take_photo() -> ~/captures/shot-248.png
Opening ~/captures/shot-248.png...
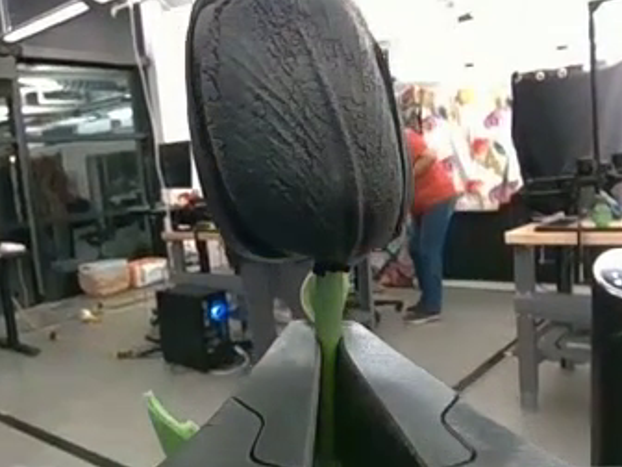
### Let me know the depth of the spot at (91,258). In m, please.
I'd say 5.46 m.

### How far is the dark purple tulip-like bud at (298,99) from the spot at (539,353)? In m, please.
They're about 2.97 m apart.

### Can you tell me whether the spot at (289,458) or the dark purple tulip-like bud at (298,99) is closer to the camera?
It's the spot at (289,458).

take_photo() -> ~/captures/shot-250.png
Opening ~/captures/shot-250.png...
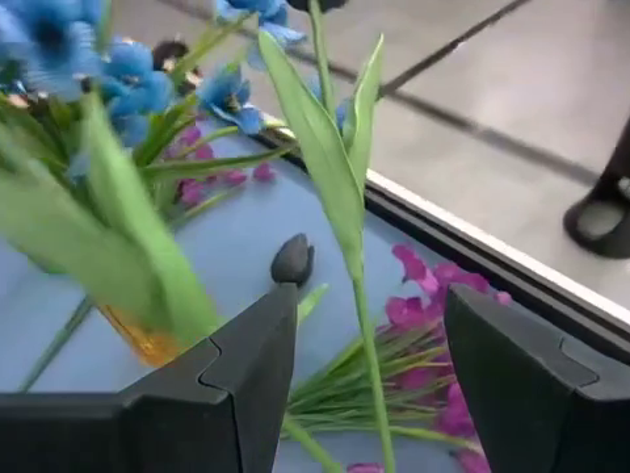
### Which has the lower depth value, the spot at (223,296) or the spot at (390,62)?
It looks like the spot at (223,296) is nearer.

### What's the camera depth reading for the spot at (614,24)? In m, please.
2.01 m or so.

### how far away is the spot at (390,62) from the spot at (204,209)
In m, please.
Looks like 1.97 m.

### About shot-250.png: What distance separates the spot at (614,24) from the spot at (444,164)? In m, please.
Close to 1.34 m.

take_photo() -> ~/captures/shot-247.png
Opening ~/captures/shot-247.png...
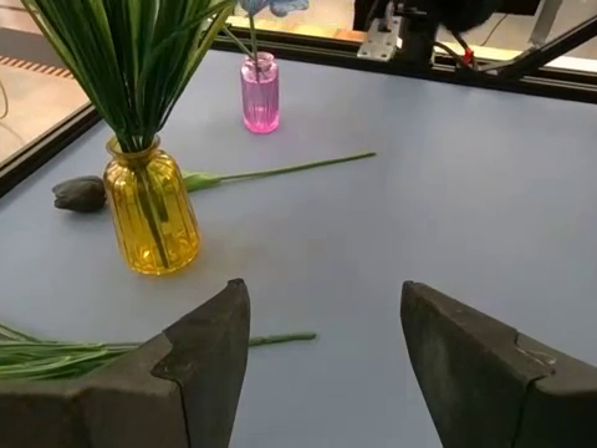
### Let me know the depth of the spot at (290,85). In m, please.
0.59 m or so.

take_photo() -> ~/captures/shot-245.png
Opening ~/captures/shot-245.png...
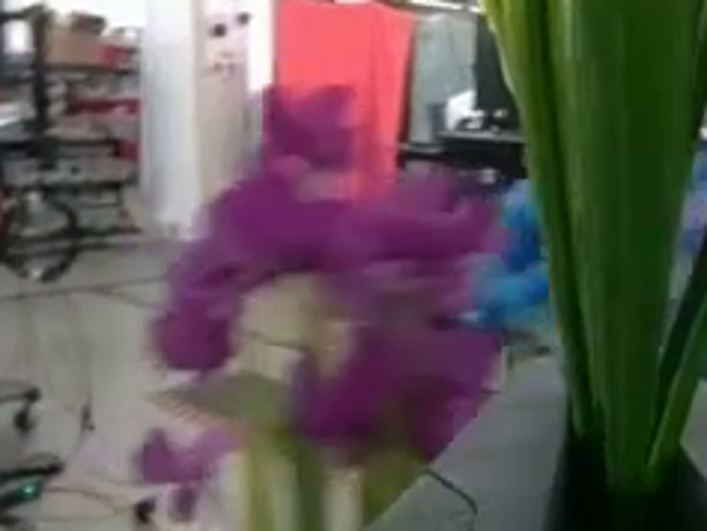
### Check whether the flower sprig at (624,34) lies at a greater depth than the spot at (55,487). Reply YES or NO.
NO

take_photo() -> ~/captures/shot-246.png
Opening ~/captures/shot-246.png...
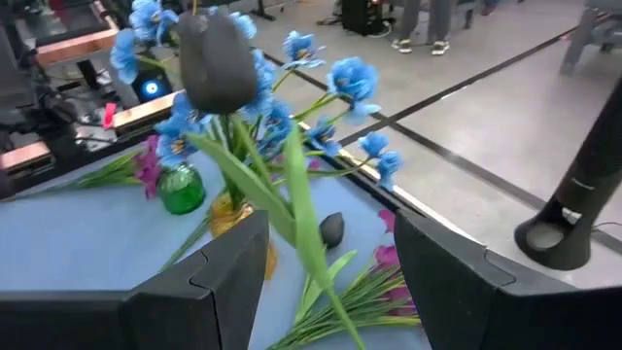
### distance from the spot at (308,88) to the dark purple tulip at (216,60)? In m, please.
Approximately 2.55 m.

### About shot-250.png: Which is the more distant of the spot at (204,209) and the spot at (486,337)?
My answer is the spot at (204,209).

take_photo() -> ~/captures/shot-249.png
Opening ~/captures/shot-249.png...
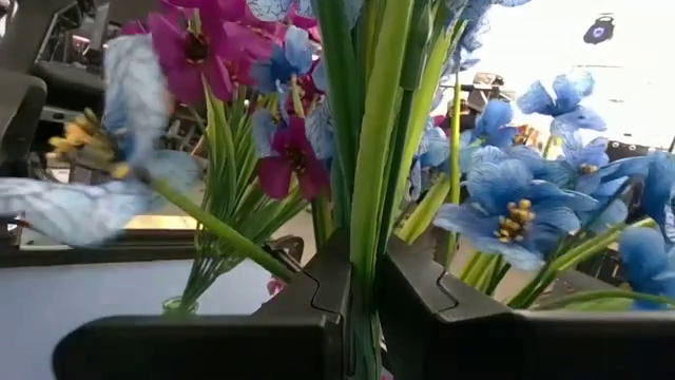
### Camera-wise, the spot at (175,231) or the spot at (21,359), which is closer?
The spot at (21,359), it seems.

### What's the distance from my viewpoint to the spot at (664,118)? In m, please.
Estimated at 3.13 m.

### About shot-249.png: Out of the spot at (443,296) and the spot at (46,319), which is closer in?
Should be the spot at (443,296).

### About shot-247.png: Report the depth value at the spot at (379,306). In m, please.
Looks like 0.32 m.

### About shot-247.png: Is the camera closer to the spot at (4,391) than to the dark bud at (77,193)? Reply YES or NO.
YES

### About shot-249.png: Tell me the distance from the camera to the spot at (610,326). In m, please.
0.03 m.

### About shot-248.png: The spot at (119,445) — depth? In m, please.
Somewhere near 2.68 m.

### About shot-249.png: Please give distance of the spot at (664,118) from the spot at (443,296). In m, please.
Looks like 4.36 m.

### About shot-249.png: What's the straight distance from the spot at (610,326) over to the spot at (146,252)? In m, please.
About 0.54 m.

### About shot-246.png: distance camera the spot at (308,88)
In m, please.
About 2.62 m.

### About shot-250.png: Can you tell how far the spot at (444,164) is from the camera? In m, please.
Around 1.61 m.

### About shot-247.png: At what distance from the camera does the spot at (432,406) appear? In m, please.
Looks like 0.09 m.

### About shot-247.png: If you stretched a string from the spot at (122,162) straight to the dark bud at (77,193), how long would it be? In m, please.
About 0.13 m, straight-line.

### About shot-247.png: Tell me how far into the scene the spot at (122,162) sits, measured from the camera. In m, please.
I'd say 0.27 m.

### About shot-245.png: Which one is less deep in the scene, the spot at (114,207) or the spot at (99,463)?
The spot at (99,463) is closest.

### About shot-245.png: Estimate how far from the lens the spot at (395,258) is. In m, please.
0.20 m from the camera.

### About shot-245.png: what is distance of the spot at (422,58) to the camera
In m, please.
5.48 m, roughly.

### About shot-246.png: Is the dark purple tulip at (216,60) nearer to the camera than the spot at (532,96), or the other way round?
The dark purple tulip at (216,60).

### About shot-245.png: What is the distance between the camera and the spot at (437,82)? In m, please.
Depth: 5.49 m.

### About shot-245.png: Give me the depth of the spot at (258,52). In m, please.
That's 5.63 m.

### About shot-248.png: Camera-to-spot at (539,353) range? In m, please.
Estimated at 2.81 m.

